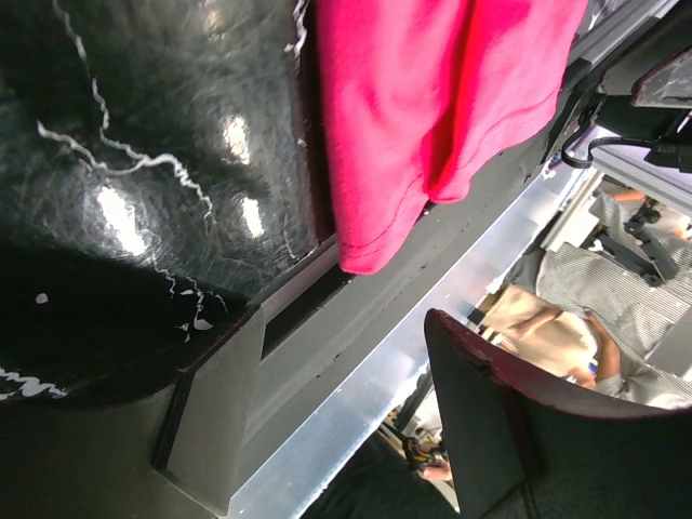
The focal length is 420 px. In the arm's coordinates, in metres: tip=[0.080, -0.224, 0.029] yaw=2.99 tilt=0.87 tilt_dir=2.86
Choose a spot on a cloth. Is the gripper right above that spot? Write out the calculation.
Cloth: at (436, 85)
Going straight down, the gripper lands at: (294, 280)
Gap right in the picture ≈ 0.066 m
Gap up in the picture ≈ 0.053 m
Picture right, in the arm's axes = (cos(yaw), sin(yaw)) = (cos(2.99), sin(2.99)) = (-0.989, 0.151)
Picture up, in the arm's axes = (-sin(yaw), cos(yaw)) = (-0.151, -0.989)
Move = gap right × picture right + gap up × picture up = 0.066 × (-0.989, 0.151) + 0.053 × (-0.151, -0.989) = (-0.073, -0.042) m
Target = tip + move = (0.080, -0.224) + (-0.073, -0.042) = (0.007, -0.266) m
Length of the move = √((-0.073)² + (-0.042)²) = 0.084 m
Lined up (within 0.02 m)? 0.084 ≥ 0.02, so no
